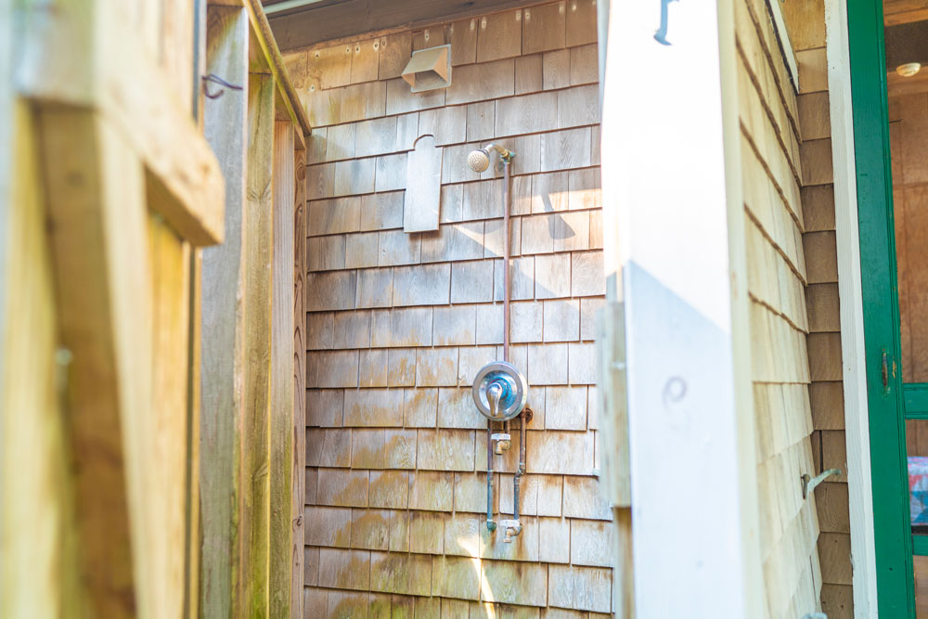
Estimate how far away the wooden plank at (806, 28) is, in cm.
220.1
